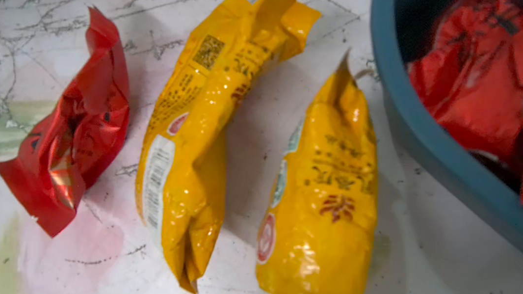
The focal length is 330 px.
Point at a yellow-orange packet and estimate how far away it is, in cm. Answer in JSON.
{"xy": [317, 230], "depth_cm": 9.6}
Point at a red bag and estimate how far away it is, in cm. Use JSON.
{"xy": [71, 144], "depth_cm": 14.9}
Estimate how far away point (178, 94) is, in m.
0.134
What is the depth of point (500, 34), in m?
0.112
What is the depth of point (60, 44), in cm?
18.5
